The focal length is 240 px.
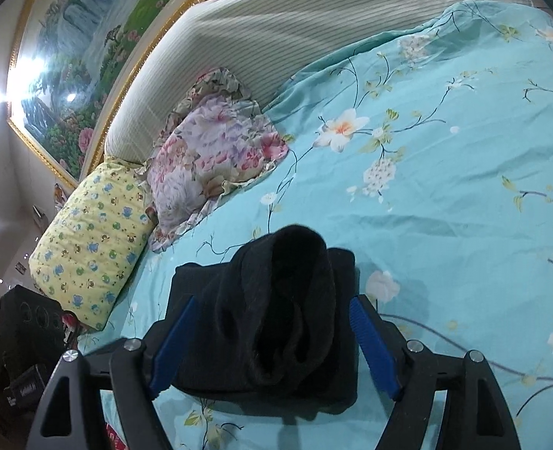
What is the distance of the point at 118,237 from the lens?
0.58m

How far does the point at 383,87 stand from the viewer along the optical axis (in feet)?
1.10

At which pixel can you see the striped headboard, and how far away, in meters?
(260, 30), 0.365 meters

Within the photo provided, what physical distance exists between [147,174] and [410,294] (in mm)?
714

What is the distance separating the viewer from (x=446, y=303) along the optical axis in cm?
12.2

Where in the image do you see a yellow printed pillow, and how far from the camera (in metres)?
(94,242), 0.539 metres

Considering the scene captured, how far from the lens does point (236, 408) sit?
0.584 feet

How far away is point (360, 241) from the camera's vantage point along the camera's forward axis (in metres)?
0.21

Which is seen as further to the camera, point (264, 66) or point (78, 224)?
point (78, 224)

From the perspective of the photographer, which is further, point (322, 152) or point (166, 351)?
point (322, 152)

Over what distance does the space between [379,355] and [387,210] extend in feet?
0.54

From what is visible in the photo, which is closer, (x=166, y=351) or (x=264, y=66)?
(x=166, y=351)

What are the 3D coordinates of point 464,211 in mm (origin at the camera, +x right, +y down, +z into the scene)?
(149, -13, 145)

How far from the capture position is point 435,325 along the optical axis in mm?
119

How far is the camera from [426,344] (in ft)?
0.38

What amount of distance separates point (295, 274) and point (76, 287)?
651 millimetres

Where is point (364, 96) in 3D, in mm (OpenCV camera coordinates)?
(156, -230, 359)

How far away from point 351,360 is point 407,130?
0.862 ft

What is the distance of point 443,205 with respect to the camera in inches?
6.39
